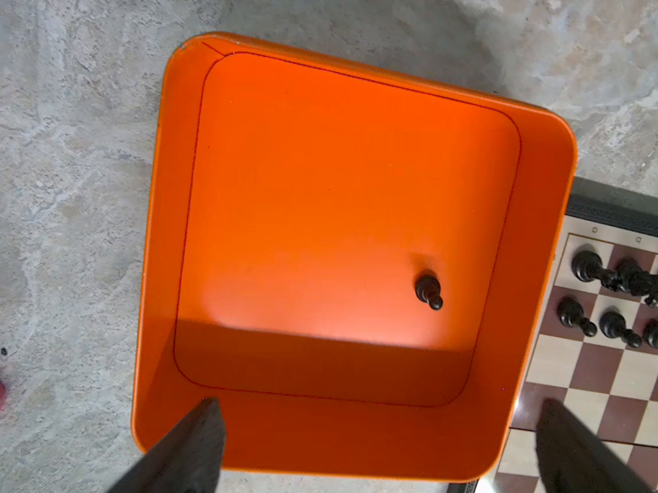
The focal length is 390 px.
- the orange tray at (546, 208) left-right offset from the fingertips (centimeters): 8.7 right
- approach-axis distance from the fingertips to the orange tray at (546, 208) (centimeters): 11.1
